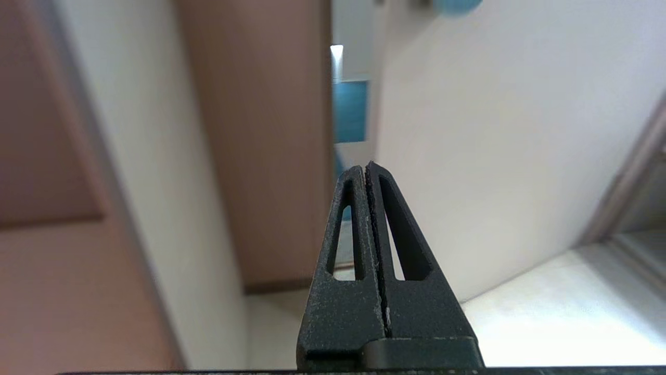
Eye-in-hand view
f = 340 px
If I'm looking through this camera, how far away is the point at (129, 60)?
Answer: 0.438 m.
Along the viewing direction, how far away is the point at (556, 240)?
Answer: 1.100 m.
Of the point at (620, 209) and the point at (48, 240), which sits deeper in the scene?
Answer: The point at (620, 209).
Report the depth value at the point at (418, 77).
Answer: 0.533 m.
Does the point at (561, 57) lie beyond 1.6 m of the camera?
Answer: No.
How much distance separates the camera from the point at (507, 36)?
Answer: 0.564 m.
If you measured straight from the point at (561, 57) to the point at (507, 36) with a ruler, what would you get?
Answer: 0.165 m.
